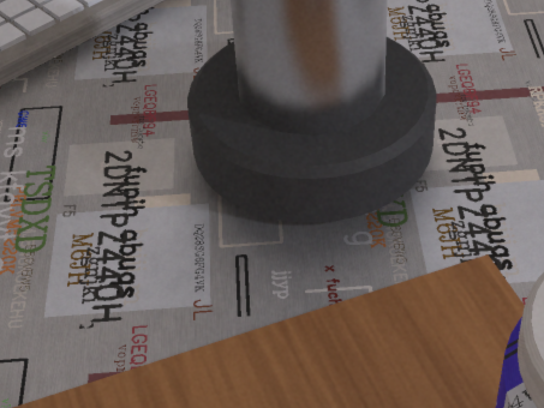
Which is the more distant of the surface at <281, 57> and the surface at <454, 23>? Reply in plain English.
The surface at <454, 23> is the more distant one.
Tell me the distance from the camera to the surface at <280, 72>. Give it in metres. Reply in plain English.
Maybe 0.462 m.
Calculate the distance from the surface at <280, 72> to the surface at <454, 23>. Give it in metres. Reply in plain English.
Straight line: 0.175 m.
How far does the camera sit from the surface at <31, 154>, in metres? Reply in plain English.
0.536 m.
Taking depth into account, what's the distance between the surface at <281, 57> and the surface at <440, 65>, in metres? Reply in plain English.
About 0.145 m apart.
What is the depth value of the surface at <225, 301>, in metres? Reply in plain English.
0.460 m, roughly.
